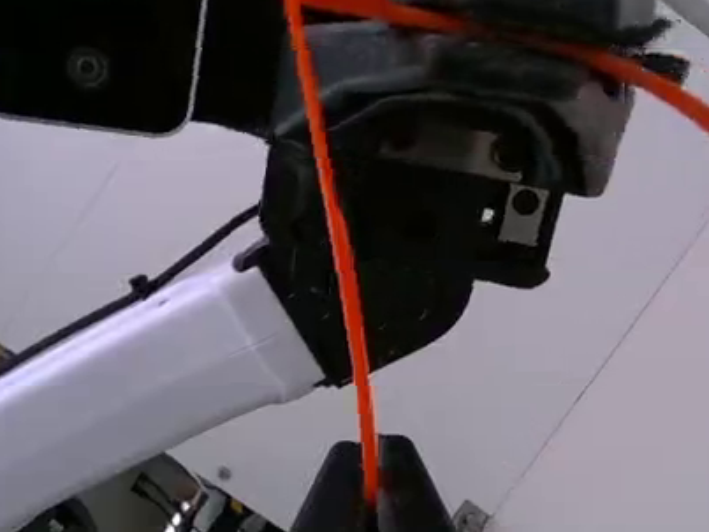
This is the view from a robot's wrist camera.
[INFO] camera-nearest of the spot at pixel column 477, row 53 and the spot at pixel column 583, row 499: The spot at pixel column 477, row 53.
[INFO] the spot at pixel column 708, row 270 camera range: 73 cm.
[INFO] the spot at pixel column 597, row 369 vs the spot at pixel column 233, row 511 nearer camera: The spot at pixel column 597, row 369.
